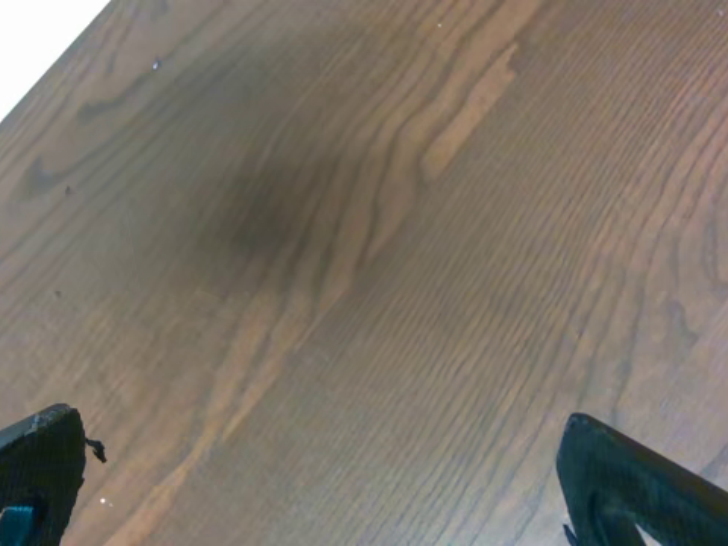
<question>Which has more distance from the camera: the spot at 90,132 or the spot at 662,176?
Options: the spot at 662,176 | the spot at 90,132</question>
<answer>the spot at 90,132</answer>
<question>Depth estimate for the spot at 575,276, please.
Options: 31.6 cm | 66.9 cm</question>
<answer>31.6 cm</answer>
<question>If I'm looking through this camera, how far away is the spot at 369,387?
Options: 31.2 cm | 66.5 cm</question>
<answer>31.2 cm</answer>
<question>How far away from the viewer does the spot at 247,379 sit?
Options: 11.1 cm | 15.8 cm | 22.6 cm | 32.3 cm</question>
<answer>32.3 cm</answer>
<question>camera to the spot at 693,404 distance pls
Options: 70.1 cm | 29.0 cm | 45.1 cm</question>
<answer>29.0 cm</answer>
